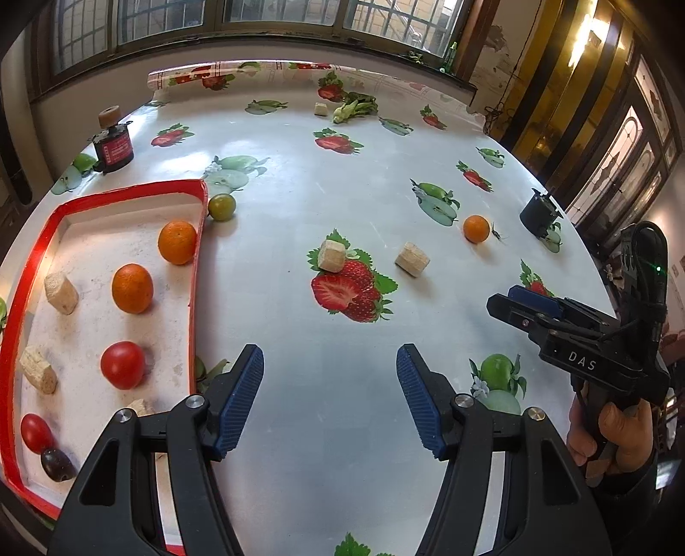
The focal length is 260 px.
If they were matching objects, which would take up fewer pixels in this wrist-camera shot, the red tomato at pixel (122, 362) or the green fruit at pixel (222, 205)?

the green fruit

Would the camera flash's light be weaker by the time it reached the beige cut chunk at pixel (412, 259) than at the red tomato at pixel (122, 362)?

yes

In standard image coordinates, where y grows downward, which of the red tomato at pixel (122, 362) or the green fruit at pixel (222, 205) has the larger y value?

the red tomato

Of the beige cut chunk at pixel (412, 259) or the green fruit at pixel (222, 205), which would a left-moving sweep hit last?

the green fruit

Is the red tomato at pixel (122, 362) closer to the image's right edge than to its left edge?

no

Which is horizontally closer to the image's right edge, the beige cut chunk at pixel (412, 259) or the green fruit at pixel (222, 205)?

the beige cut chunk

